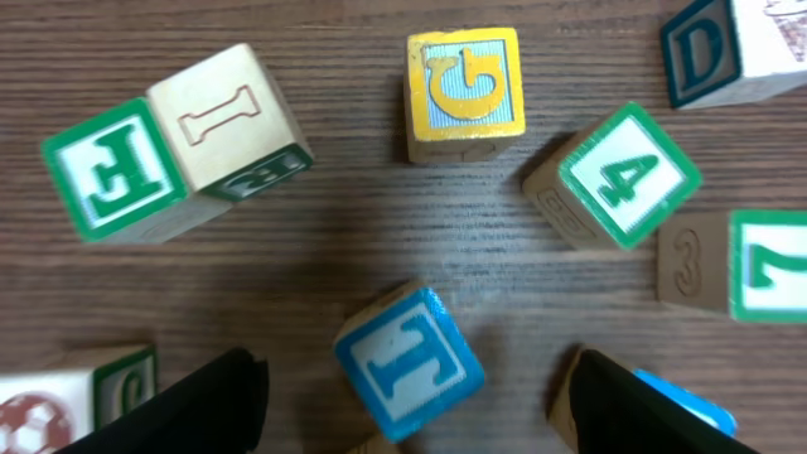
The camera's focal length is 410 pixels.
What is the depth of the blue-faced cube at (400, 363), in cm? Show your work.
True size ~ 3.0 cm
Endpoints: (357, 390), (458, 329)
Size in the image = sqrt((458 - 357)**2 + (390 - 329)**2) = 118 px
Depth = focal length * true size / size in the image = 410 * 3.0 / 118 = 10.4 cm
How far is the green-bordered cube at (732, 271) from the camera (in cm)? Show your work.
True size ~ 2.8 cm
Endpoints: (732, 212), (732, 317)
Size in the image = 317 - 212 = 105 px
Depth = focal length * true size / size in the image = 410 * 2.8 / 105 = 10.9 cm
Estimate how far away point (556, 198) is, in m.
0.118
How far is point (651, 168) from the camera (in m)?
0.108
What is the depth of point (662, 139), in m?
0.109
